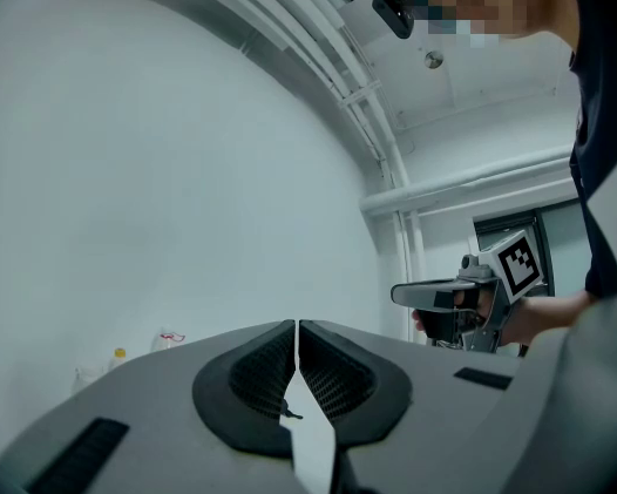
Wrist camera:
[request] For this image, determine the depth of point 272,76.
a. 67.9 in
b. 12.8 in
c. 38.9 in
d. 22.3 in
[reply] c
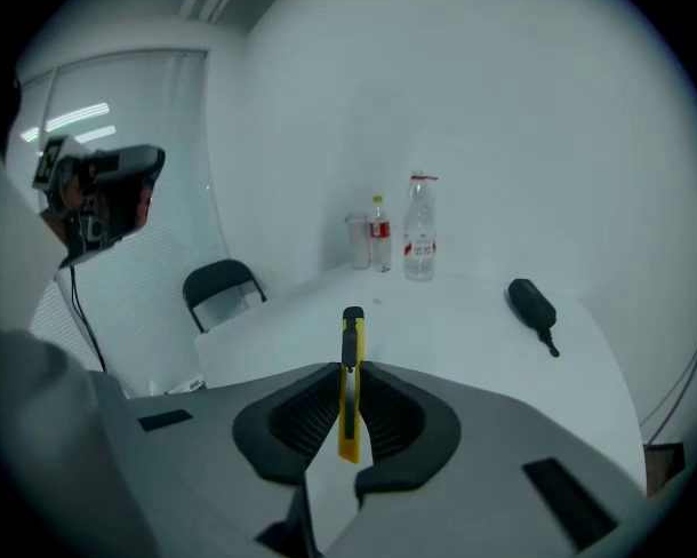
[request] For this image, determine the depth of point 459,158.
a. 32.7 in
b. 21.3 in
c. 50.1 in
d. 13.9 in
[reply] d
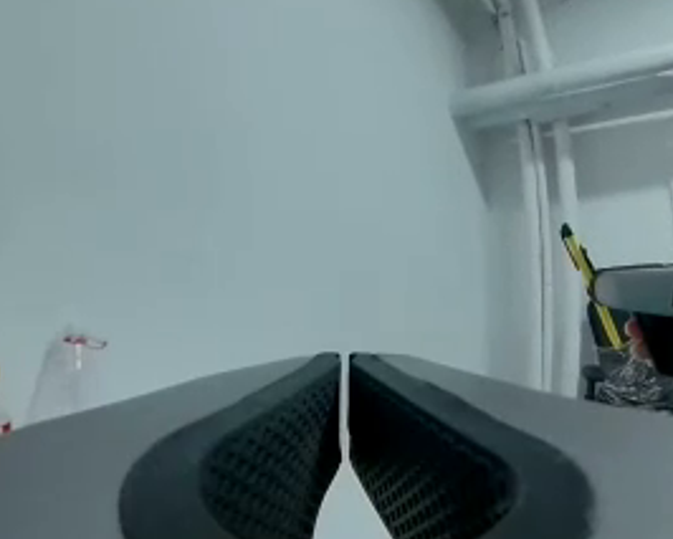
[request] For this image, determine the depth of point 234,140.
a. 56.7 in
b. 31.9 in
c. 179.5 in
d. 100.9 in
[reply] b
